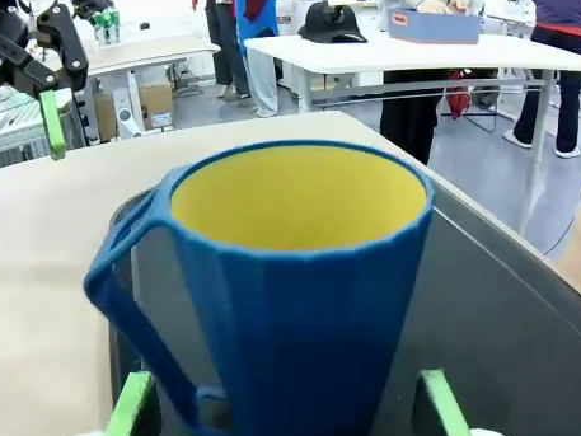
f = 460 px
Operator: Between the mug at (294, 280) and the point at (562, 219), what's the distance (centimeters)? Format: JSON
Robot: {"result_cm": 232.8}
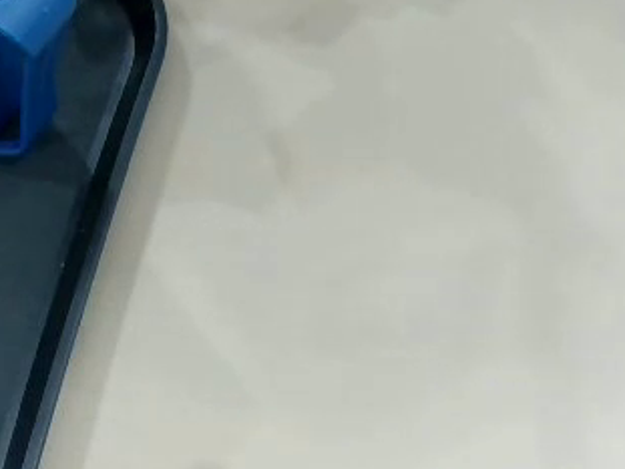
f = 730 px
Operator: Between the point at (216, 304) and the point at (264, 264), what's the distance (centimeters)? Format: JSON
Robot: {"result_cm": 2.4}
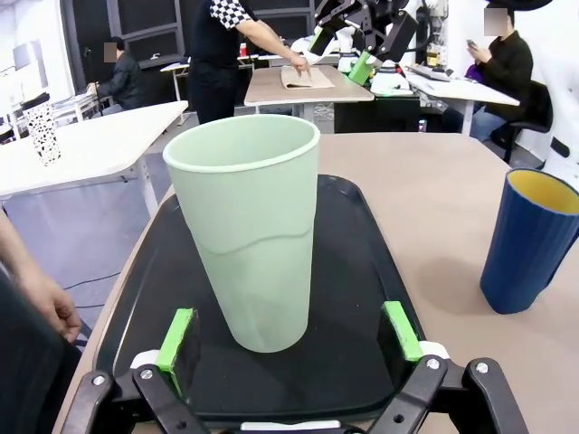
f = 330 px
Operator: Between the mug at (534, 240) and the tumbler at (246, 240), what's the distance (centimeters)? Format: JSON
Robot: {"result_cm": 20.7}
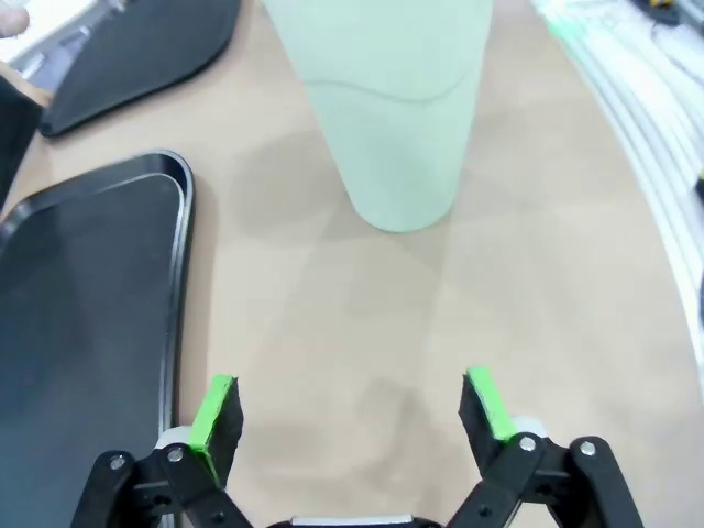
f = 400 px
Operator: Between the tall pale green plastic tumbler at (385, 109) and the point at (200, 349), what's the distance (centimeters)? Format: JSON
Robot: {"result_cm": 16.8}
